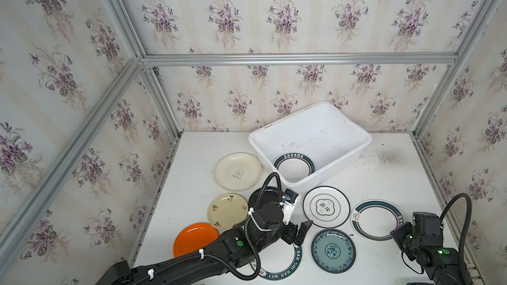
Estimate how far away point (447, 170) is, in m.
1.072
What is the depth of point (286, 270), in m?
0.817
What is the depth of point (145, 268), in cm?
44.4
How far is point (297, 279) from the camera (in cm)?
80.9
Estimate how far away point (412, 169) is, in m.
1.115
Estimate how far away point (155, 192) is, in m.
1.065
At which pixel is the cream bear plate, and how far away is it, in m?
(236, 171), 1.081 m
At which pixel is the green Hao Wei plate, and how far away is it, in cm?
(281, 259), 84.0 cm
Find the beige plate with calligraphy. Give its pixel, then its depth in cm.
(224, 209), 97.0 cm
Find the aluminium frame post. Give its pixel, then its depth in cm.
(153, 82), 102.8 cm
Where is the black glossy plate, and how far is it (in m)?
(268, 203), 0.619 m
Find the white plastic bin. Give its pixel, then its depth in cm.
(322, 132), 123.5 cm
